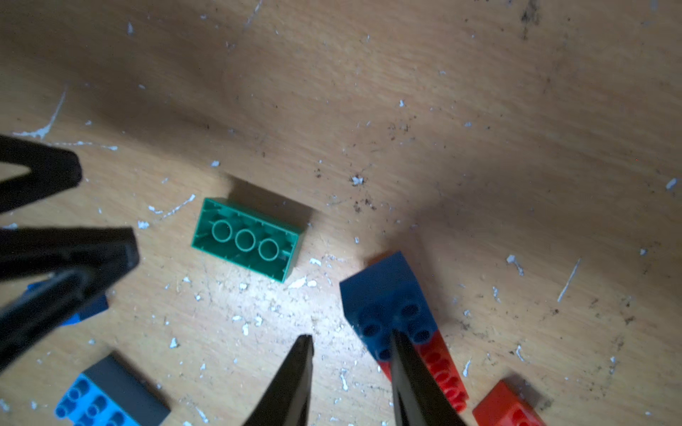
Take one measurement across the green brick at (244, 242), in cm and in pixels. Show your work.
Physical size ≈ 3.4 cm
Opposite edges: (236, 264), (257, 212)
Apparent size = √((257 - 236)² + (264 - 212)²) = 56 px
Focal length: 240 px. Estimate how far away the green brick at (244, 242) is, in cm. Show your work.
Depth = focal length · physical size / apparent size = 240 · 3.4 / 56 = 14.6 cm
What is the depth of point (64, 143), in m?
0.18
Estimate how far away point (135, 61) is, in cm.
17.0
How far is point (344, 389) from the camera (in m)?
0.17
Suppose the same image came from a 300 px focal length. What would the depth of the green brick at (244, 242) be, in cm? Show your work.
Depth = focal length · physical size / apparent size = 300 · 3.4 / 56 = 18.2 cm
